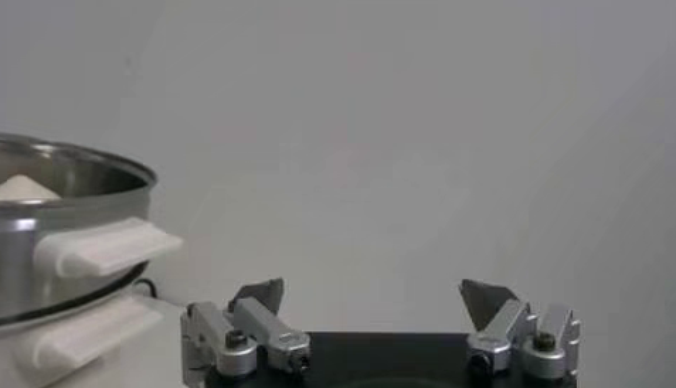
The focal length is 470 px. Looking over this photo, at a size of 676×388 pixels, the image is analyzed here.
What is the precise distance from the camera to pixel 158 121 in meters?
0.662

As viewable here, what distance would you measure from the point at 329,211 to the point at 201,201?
0.588 feet

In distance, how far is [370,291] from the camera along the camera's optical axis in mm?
601

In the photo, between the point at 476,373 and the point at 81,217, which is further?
the point at 81,217

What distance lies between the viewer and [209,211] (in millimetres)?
642

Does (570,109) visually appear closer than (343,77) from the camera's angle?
Yes

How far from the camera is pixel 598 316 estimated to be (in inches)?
21.08

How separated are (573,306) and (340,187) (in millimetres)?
310

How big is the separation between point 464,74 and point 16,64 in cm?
65.1

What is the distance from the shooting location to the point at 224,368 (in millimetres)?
144

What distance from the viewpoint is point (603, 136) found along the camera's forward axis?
505 mm

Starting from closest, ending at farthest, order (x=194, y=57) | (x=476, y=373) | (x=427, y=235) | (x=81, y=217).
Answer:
1. (x=476, y=373)
2. (x=81, y=217)
3. (x=427, y=235)
4. (x=194, y=57)

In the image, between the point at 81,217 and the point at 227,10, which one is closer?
the point at 81,217

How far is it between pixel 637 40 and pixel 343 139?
34.1 cm

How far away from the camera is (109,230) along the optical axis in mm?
306

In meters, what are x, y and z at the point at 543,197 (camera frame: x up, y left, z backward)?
(-0.004, -0.236, -0.531)

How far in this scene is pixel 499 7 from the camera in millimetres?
514

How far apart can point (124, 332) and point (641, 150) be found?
52.4 cm

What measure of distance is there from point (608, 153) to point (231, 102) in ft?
1.526

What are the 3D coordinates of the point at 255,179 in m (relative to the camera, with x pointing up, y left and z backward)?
(0.020, 0.108, -0.623)

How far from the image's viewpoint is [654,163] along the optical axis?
49.6 cm

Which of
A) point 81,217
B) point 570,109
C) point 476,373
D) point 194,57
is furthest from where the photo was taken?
point 194,57

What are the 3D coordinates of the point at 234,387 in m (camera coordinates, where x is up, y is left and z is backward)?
(-0.056, 0.030, -0.139)
